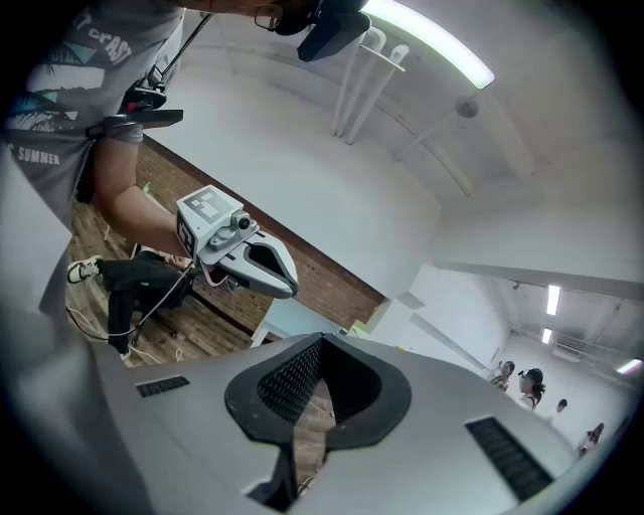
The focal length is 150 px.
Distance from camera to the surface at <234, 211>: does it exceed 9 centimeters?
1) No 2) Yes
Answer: 2
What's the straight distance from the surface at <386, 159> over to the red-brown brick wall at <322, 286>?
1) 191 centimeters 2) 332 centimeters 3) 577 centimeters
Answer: 1
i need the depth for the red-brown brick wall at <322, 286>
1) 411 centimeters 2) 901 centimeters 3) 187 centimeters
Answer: 3
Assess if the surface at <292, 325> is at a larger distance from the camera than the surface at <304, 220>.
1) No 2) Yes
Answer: 1
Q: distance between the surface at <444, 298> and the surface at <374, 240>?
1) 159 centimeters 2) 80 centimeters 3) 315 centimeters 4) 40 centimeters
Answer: 1
